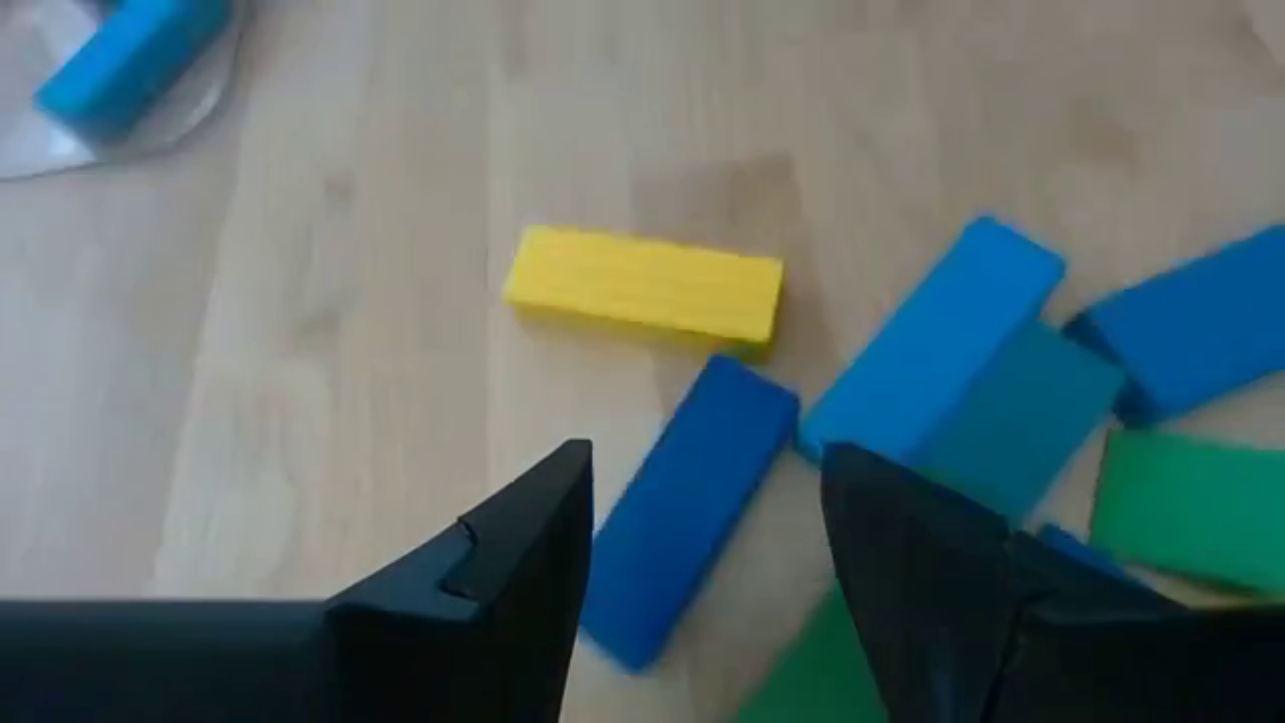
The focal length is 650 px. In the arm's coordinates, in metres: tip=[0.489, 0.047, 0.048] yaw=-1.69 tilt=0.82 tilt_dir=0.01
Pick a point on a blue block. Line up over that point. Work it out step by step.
Blue block: at (683, 501)
Where the gripper would land: (718, 533)
Gap right in the picture ≈ -0.007 m
Gap up in the picture ≈ 0.007 m
Picture right, in the arm's axes = (cos(yaw), sin(yaw)) = (cos(-1.69), sin(-1.69)) = (-0.119, -0.993)
Picture up, in the arm's axes = (-sin(yaw), cos(yaw)) = (0.993, -0.119)
Move = gap right * picture right + gap up * picture up = -0.007 * (-0.119, -0.993) + 0.007 * (0.993, -0.119) = (0.008, 0.006) m
Goal = tip + move = (0.489, 0.047) + (0.008, 0.006) = (0.497, 0.053) m
Distance to move = sqrt(0.008^2 + 0.006^2) = 0.010 m
Lined up before the move (within 0.02 m)? 0.010 < 0.02, so yes
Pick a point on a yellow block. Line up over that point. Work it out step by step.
Yellow block: at (643, 286)
Where the gripper would land: (718, 533)
Gap right in the picture ≈ -0.016 m
Gap up in the picture ≈ 0.063 m
Picture right, in the arm's axes = (cos(yaw), sin(yaw)) = (cos(-1.69), sin(-1.69)) = (-0.119, -0.993)
Picture up, in the arm's axes = (-sin(yaw), cos(yaw)) = (0.993, -0.119)
Move = gap right * picture right + gap up * picture up = -0.016 * (-0.119, -0.993) + 0.063 * (0.993, -0.119) = (0.064, 0.008) m
Goal = tip + move = (0.489, 0.047) + (0.064, 0.008) = (0.553, 0.055) m
Distance to move = sqrt(0.064^2 + 0.008^2) = 0.064 m
Lined up before the move (within 0.02 m)? 0.064 >= 0.02, so no
